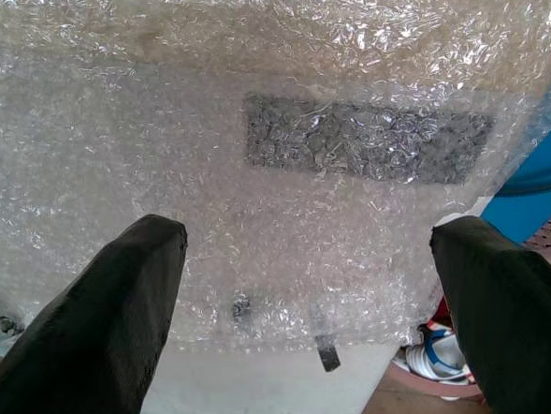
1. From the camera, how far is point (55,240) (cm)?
24.9
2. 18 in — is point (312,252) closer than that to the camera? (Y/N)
Y
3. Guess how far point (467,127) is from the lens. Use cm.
18.9
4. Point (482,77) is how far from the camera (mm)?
174
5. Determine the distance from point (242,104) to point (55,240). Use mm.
159
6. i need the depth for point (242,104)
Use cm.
18.6
